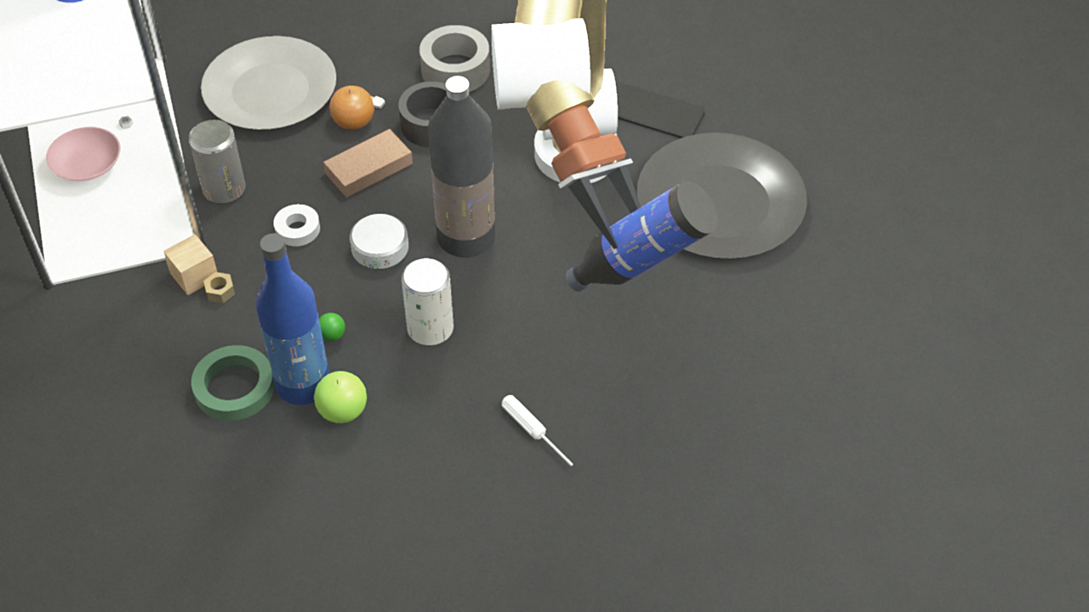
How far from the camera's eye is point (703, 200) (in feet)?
5.57

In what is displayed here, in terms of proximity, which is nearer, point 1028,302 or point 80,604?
point 80,604

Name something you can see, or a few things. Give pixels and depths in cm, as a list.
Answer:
- ball (332, 326): 207.1 cm
- bowl (83, 153): 231.3 cm

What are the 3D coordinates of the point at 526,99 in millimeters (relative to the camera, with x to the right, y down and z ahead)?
(-22, -245, 1744)

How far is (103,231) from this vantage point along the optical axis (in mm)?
2218

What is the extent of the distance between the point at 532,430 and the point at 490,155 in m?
0.39

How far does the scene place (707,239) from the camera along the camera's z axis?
7.254ft

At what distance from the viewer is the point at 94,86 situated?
196.2cm

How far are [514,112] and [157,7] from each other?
2.195ft

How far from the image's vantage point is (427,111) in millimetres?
2386

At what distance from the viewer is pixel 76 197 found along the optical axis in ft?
7.42

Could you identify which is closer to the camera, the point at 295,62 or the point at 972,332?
the point at 972,332

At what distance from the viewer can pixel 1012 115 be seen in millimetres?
2386

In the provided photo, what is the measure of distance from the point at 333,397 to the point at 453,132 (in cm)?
39.4

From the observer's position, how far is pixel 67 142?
231.2 centimetres

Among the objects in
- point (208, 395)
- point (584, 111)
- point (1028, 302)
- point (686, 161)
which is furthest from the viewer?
point (686, 161)

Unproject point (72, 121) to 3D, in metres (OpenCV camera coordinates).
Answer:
(-0.757, -0.297, 2.362)

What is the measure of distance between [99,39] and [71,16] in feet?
0.22
